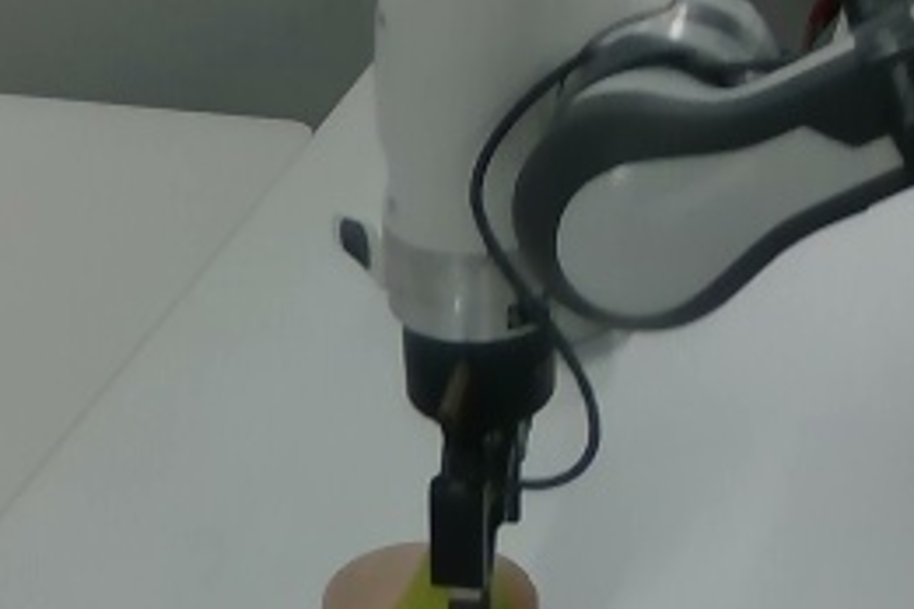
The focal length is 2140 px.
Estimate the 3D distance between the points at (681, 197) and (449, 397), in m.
0.21
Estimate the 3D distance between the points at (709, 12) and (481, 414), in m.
0.22
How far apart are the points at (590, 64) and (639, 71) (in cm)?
3.6
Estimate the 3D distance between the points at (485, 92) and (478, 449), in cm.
18.8
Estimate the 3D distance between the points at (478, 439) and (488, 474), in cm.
2.0
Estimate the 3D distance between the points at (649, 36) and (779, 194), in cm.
10.4
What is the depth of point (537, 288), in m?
0.98
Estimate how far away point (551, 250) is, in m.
0.86
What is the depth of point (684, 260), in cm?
83.9
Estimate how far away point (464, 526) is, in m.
1.02
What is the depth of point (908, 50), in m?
0.79
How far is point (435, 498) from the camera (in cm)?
101.8
